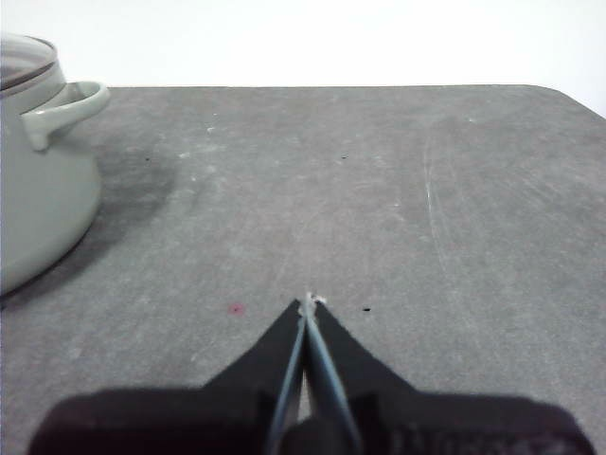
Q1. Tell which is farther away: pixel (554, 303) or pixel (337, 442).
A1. pixel (554, 303)

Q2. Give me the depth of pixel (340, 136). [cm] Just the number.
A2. 53.6

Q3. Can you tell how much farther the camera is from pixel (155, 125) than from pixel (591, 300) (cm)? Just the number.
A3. 26.3

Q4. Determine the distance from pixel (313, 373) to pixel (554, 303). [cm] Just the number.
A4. 25.6

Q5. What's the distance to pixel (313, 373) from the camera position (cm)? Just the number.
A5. 10.7

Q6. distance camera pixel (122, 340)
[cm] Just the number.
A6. 27.2

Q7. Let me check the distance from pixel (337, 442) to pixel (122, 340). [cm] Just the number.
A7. 23.2

